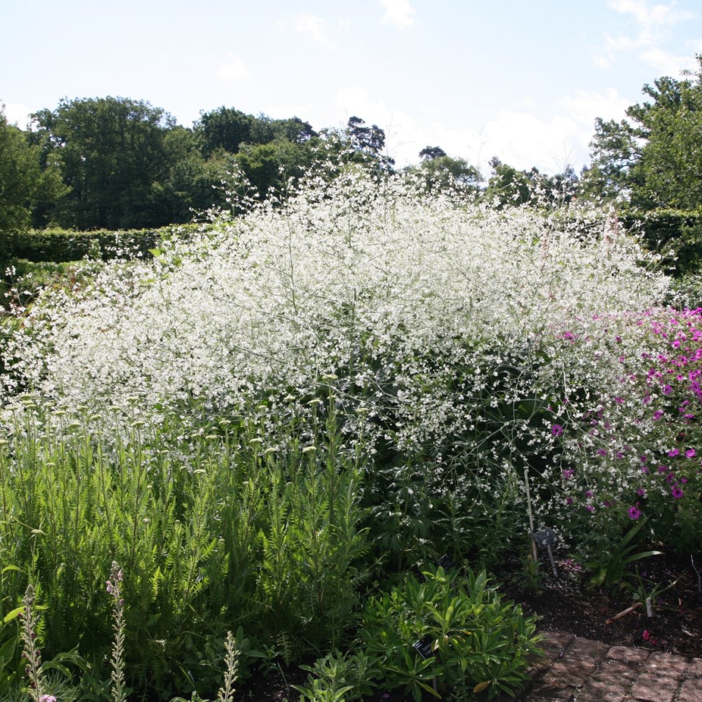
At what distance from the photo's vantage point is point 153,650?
2.42 meters

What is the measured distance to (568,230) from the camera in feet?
20.4

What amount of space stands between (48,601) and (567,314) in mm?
3419

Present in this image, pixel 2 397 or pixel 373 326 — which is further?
pixel 2 397

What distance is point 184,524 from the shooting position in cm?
305

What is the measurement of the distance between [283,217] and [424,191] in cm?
229

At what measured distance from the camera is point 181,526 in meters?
2.68

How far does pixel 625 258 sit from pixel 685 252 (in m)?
11.6

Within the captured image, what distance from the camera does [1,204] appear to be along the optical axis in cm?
2127

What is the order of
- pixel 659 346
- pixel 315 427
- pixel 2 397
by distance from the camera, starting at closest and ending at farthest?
pixel 315 427
pixel 659 346
pixel 2 397

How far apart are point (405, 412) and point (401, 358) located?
1.19 ft

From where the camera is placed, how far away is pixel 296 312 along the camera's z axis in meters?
4.25

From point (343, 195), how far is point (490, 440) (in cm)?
226

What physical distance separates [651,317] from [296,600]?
11.2 ft

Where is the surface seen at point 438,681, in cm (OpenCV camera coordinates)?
(35, 131, 256)

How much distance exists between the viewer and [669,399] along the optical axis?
4.23 meters

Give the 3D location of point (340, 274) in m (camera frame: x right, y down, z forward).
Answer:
(-0.07, -0.53, 4.41)

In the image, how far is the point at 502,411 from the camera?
160 inches

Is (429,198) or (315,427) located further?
(429,198)

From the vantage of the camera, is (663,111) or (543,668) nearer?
(543,668)

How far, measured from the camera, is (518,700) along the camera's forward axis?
2.54 meters

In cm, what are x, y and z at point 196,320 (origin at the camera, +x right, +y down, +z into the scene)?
(-107, -21, 447)

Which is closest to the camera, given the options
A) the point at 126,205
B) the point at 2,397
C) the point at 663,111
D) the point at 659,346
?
the point at 659,346
